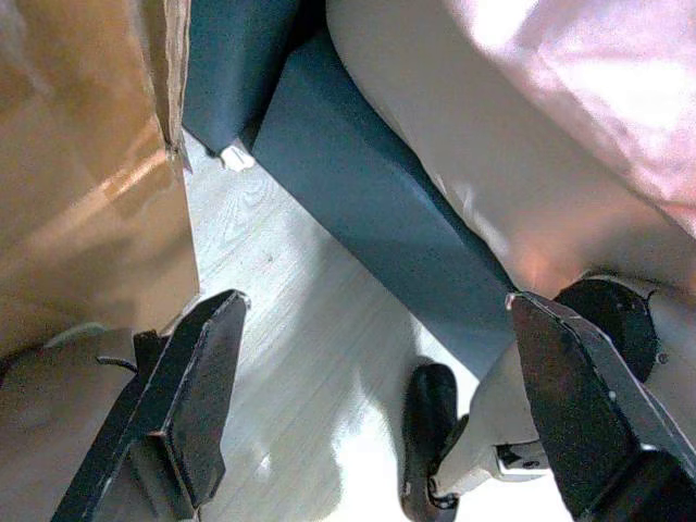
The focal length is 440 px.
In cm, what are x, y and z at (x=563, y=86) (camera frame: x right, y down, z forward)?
(10.3, -8.4, 21.2)

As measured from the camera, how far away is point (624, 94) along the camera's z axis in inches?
8.09

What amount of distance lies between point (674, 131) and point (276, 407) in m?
0.489

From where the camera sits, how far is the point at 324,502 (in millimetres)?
539

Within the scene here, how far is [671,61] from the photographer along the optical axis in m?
0.190

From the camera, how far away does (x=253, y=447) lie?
0.530m

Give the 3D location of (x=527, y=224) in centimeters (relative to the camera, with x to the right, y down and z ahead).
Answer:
(13.8, -2.7, 34.2)

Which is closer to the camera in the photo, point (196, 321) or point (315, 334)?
point (196, 321)

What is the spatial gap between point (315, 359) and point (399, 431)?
150mm

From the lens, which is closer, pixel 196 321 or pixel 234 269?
pixel 196 321

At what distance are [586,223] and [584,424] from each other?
256 millimetres

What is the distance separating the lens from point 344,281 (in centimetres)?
62.4

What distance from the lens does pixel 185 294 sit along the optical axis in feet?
1.648

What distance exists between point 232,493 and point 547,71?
524 mm

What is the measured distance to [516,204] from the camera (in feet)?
1.107

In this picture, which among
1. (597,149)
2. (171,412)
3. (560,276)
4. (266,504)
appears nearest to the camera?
(171,412)

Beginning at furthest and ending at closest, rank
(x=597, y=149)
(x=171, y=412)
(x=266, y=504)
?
(x=266, y=504) > (x=597, y=149) > (x=171, y=412)

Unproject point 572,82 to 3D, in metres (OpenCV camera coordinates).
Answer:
(0.106, -0.084, 0.208)

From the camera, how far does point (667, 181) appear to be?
0.753ft

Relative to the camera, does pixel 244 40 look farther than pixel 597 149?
Yes

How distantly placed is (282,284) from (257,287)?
0.034 m

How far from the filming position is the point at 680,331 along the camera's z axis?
10.03 inches
